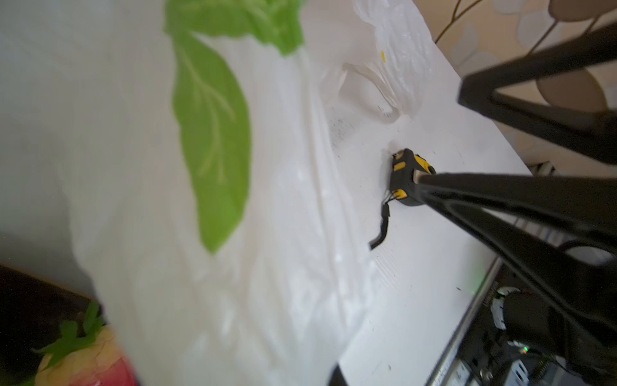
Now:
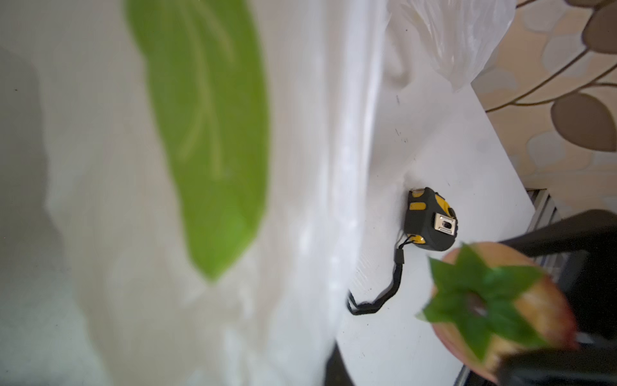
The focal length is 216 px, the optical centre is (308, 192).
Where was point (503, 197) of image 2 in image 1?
[496, 166]
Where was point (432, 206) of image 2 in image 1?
[411, 163]
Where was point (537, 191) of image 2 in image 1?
[540, 165]
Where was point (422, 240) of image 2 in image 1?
[404, 194]
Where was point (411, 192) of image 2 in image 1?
[394, 156]
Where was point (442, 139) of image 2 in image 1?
[425, 114]
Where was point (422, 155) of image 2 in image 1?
[406, 127]
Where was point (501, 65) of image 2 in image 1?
[482, 48]
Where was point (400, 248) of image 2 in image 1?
[386, 204]
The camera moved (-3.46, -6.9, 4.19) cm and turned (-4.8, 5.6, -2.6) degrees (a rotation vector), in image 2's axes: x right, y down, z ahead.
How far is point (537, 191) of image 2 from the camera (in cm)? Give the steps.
In image 1: (540, 165)
Lens distortion: small
Without the rotation = (540, 165) rotated by (4.8, -5.6, 2.6) degrees = (502, 159)
Disparity in x = 502 − 537 = -35 px
Pixels from centre = 502 − 308 = 194 px
Depth = (focal length × move right − pixels from centre × move ahead) ÷ disparity = (216 × (-3.46) − 194 × 4.19) ÷ (-35) = (-747.36 − 812.86) ÷ (-35) = -1560.22 ÷ (-35) = 44.6 cm
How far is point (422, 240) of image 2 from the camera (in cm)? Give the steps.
In image 1: (404, 194)
Lens distortion: small
Without the rotation = (404, 194) rotated by (4.8, -5.6, 2.6) degrees = (380, 180)
Disparity in y = 180 − 240 = -60 px
Pixels from centre = 180 − 192 = -12 px
Depth = (focal length × move down − pixels from centre × move ahead) ÷ disparity = (216 × (-6.9) − (-12) × 4.19) ÷ (-60) = (-1490.4 − (-50.28)) ÷ (-60) = -1440.12 ÷ (-60) = 24.0 cm
